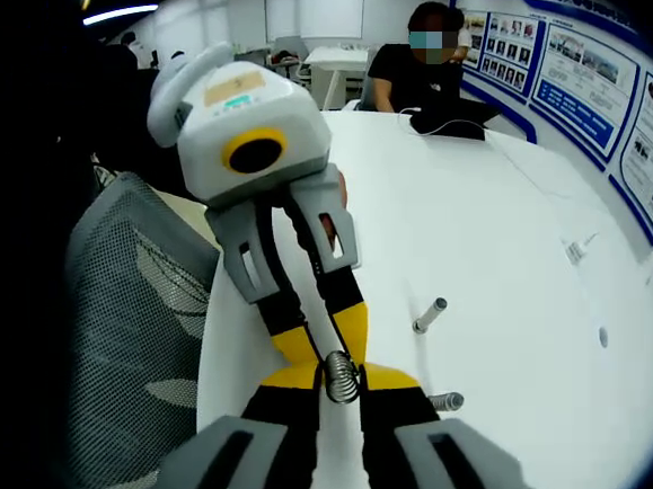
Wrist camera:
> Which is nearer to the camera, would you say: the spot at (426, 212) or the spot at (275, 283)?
The spot at (275, 283).
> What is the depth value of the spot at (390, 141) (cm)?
46.5cm.
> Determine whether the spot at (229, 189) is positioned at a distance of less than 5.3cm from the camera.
Nope.
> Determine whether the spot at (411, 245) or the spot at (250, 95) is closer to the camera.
The spot at (250, 95).
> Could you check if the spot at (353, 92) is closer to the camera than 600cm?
Yep.
